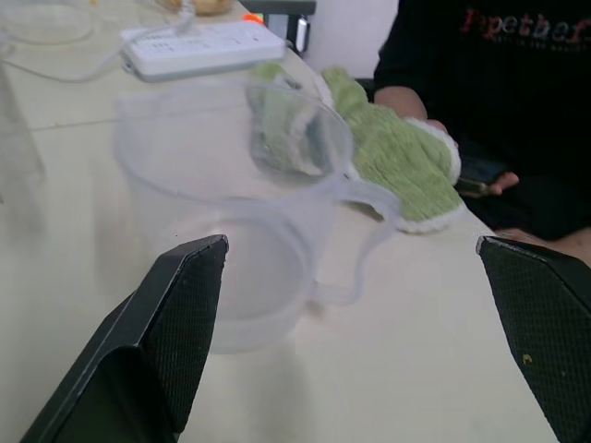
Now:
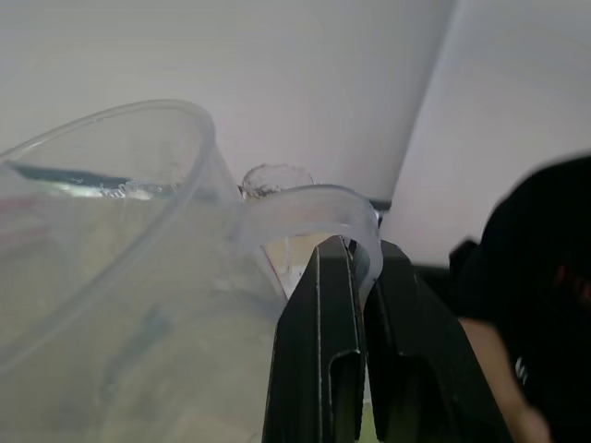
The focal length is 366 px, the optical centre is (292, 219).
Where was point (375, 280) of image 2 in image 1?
on the gripper
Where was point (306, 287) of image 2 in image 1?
on the gripper
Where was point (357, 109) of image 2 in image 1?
out of view
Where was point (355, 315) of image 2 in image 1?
on the gripper
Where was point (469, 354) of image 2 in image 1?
on the gripper
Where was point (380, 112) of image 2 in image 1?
out of view
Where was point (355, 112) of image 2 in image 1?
out of view
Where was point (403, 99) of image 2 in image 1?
out of view
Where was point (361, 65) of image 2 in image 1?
out of view
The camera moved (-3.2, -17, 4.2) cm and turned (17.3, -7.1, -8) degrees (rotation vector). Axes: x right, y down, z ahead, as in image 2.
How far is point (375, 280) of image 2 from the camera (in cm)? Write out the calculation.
Same point in image 1: it moves with the camera, so can't triangulate
Depth by eye ≈ 7.2 cm
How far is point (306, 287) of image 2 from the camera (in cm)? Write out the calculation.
Same point in image 1: it moves with the camera, so can't triangulate
Depth by eye ≈ 7.0 cm
